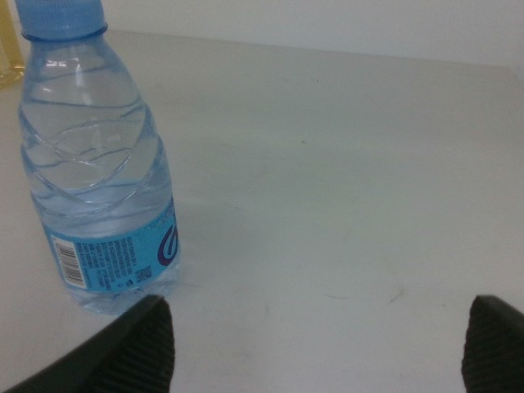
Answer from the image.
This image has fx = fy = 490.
With respect to the fingers, the blue cap is located on the left.
Along the tool axis, the blue cap sits beyond the tool tip by 0.096 m.
Depth aside, aligning with the bottle at <93, 151> needs a move of 0.095 m left and 0.014 m up.
The camera is separated from the bottle at <93, 151> by 0.215 m.
